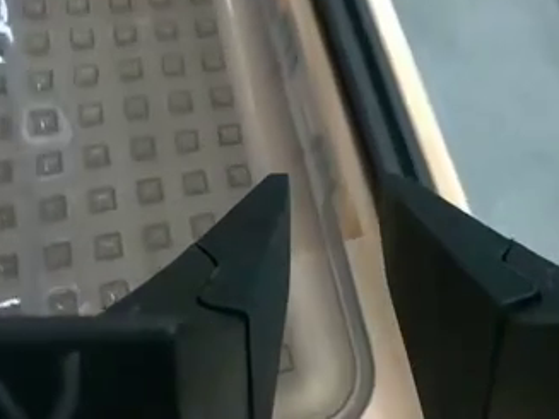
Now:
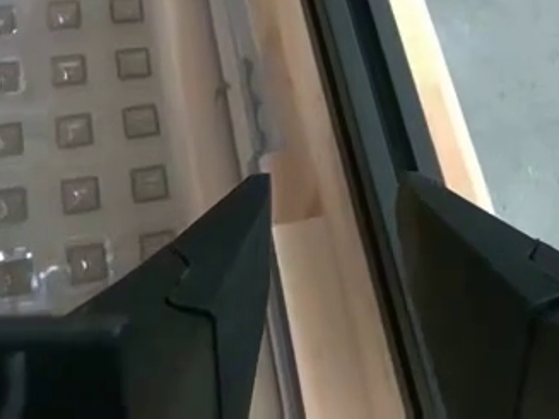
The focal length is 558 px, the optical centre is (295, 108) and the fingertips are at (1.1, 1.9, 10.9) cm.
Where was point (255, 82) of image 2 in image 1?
[323, 148]
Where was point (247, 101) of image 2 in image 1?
[318, 162]
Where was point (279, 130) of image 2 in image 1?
[336, 178]
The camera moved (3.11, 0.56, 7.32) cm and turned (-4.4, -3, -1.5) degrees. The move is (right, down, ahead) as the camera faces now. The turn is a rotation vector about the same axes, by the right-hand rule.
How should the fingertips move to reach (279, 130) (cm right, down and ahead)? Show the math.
Match in image 1: (336, 178)
Lens distortion: small
With the camera's turn undone = (336, 178) rotated by (4.4, 3, 1.5) degrees = (364, 136)
Shift in x = 364 - 279 = 85 px
Pixels from centre = 364 - 295 = 69 px
Depth = (focal length * move right - pixels from centre * move ahead) / shift = (558 * 3.11 - 69 * 7.32) / 85 = (1735.38 - 505.08) / 85 = 1230.3 / 85 = 14.5 cm
Right of the camera = (x - centre x) * depth / focal length = (279 - 295) * 14.5 / 558 = -0.4 cm
Down from the camera = (y - centre y) * depth / focal length = (130 - 108) * 14.5 / 558 = 0.6 cm
Offset = (right, down, depth) - fingertips = (-0.4, 0.6, 14.5) - (1.1, 1.9, 10.9) = (-1.5, -1.3, 3.6) cm
Would closing now pinch that exact spot? no
